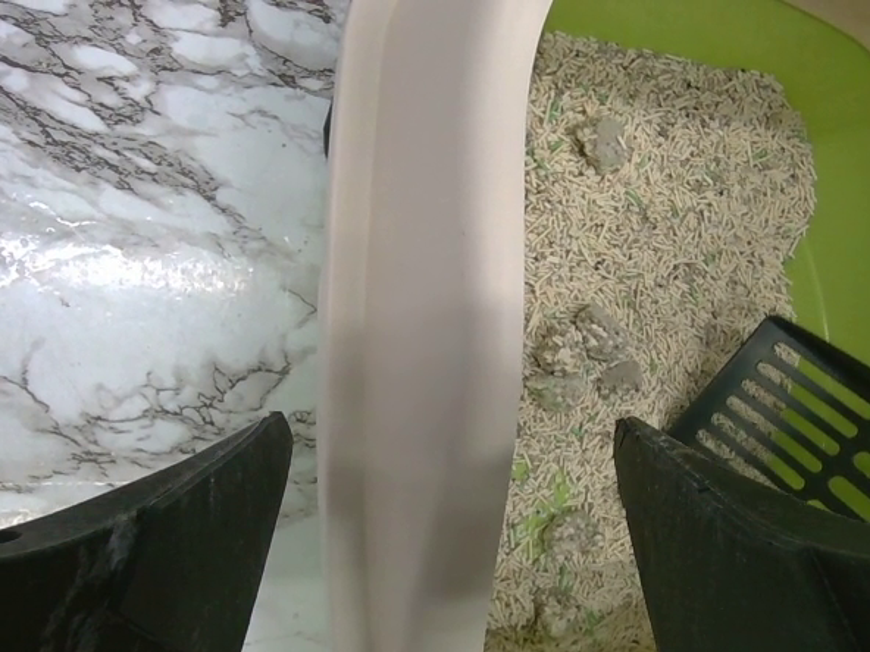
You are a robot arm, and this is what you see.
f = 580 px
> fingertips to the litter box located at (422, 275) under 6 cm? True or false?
true
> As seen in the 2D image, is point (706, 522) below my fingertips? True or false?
true
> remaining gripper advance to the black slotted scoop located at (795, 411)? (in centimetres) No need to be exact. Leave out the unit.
7
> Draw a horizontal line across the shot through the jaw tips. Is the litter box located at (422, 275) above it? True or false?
true
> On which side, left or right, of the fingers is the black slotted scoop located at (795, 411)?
right
